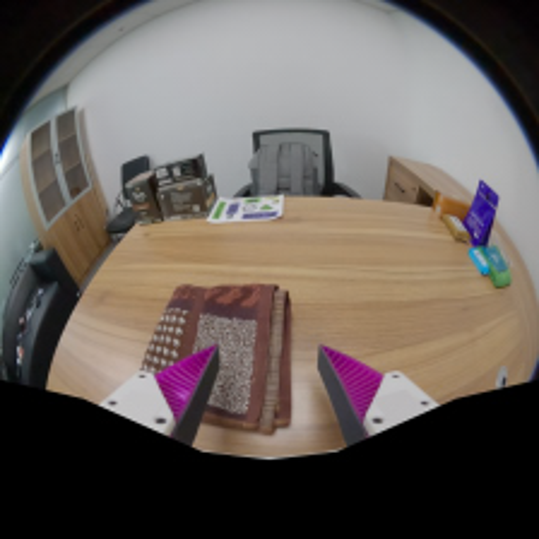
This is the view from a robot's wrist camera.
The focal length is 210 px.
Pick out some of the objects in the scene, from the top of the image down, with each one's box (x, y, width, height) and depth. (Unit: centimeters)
- black office chair: [236, 128, 125, 69], 93.5 cm
- gray backpack: [248, 142, 72, 53], 87.7 cm
- dark cardboard box: [154, 154, 53, 34], 44.8 cm
- black office chair: [106, 156, 43, 85], 144.0 cm
- wooden cabinet: [383, 156, 86, 51], 88.8 cm
- dark cardboard box: [125, 171, 39, 53], 47.0 cm
- dark cardboard box: [156, 176, 61, 43], 49.4 cm
- white green paper: [207, 195, 77, 29], 55.0 cm
- brown folded cloth: [142, 284, 149, 149], 24.2 cm

